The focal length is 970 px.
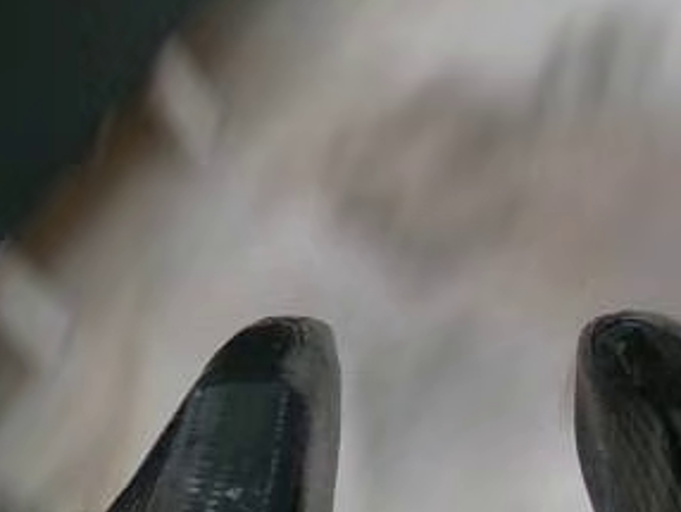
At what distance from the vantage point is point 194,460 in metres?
0.07

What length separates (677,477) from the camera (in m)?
0.07

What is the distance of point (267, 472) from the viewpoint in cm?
6.5

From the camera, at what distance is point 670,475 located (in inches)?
2.71

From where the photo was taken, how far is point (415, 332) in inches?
41.39
